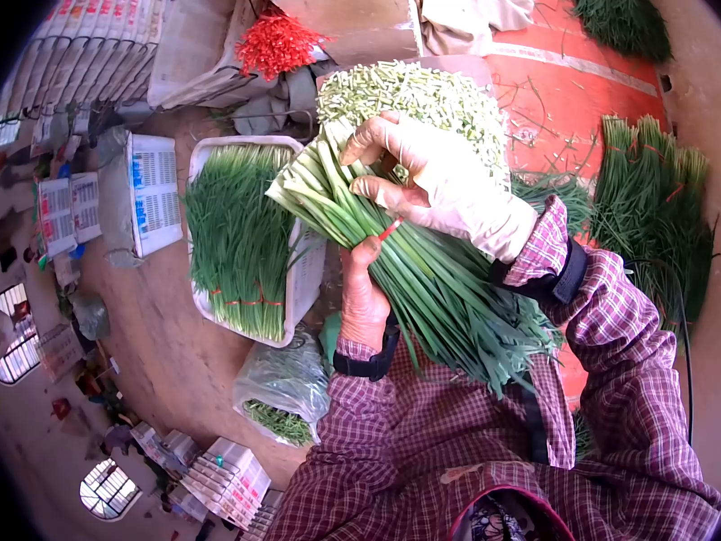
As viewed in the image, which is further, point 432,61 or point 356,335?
point 432,61

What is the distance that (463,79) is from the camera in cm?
50.2

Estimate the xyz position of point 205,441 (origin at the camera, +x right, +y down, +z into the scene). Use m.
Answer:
(-1.690, 1.790, 2.182)

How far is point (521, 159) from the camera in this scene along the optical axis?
0.832 meters

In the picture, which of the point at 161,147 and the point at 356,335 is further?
the point at 161,147

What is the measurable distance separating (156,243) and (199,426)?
2.019 metres

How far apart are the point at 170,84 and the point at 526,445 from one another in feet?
4.928

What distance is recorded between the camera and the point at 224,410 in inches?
71.59

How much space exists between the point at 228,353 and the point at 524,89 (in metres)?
2.085

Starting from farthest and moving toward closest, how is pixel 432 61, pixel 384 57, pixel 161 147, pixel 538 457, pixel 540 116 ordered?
pixel 161 147 → pixel 540 116 → pixel 384 57 → pixel 432 61 → pixel 538 457

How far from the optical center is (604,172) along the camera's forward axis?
28.50 inches

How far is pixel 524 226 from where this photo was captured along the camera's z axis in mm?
181

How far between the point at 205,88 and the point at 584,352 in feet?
3.877

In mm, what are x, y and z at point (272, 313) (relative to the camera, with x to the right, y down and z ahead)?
(-296, 141, 888)

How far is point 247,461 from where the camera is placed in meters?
1.796

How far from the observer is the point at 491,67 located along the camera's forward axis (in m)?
0.728

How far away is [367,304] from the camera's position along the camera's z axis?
1.005 feet

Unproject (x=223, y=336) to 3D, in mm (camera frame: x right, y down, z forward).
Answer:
(-872, 409, 1555)

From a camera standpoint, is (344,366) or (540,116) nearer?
(344,366)

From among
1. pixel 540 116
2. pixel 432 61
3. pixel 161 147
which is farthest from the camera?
pixel 161 147

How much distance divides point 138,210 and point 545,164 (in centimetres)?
184.4

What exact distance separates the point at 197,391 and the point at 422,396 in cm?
225.1

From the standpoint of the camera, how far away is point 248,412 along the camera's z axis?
126.1 cm
